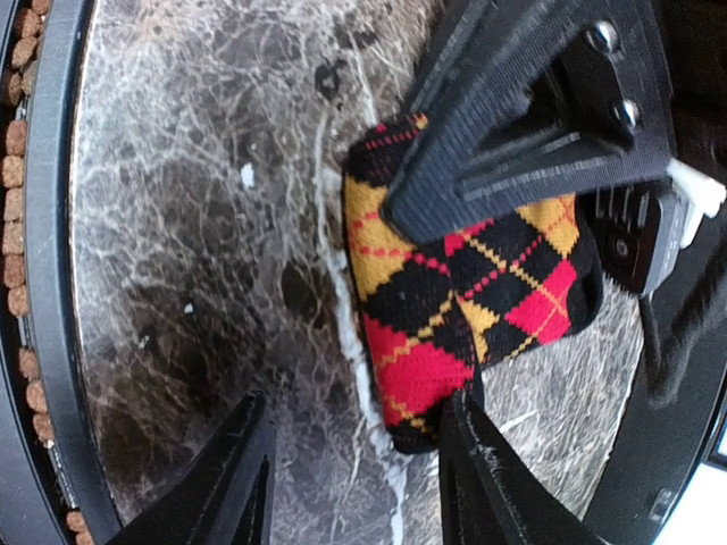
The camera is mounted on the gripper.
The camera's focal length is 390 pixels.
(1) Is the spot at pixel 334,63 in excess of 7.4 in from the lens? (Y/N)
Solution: N
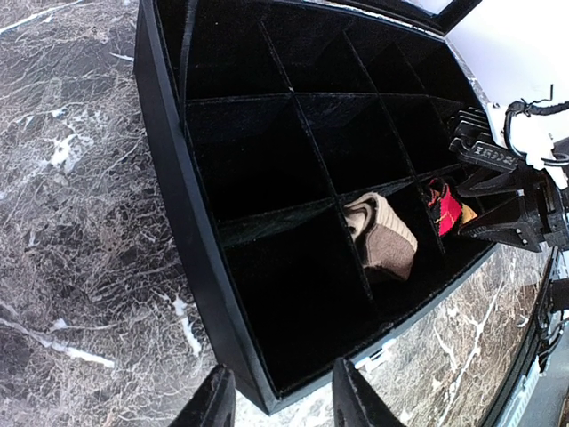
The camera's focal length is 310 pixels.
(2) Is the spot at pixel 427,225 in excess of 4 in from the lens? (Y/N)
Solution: Y
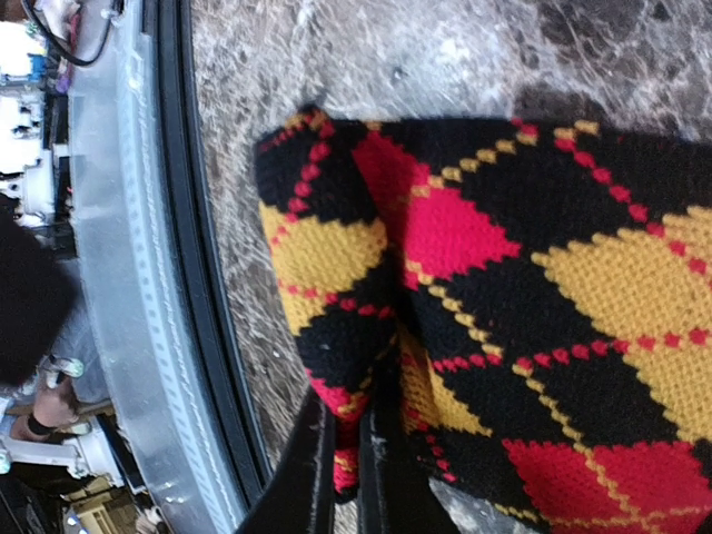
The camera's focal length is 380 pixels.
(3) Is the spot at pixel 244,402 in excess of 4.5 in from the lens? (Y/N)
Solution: Y
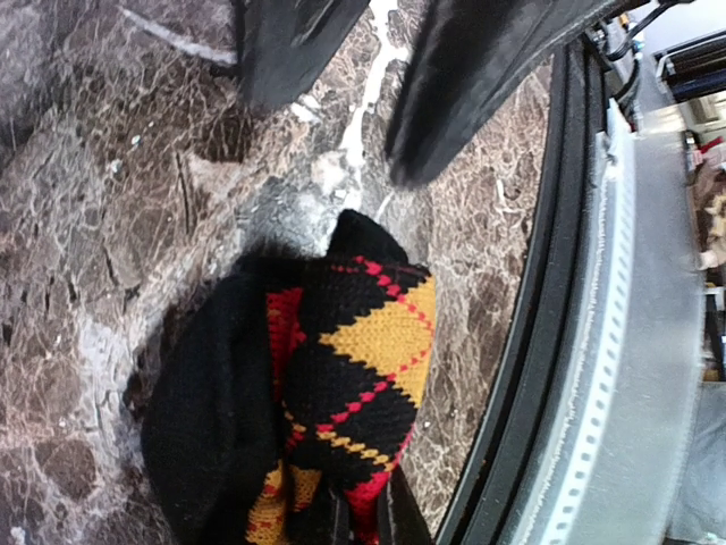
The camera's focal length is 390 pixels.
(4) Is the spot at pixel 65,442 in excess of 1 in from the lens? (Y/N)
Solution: Y
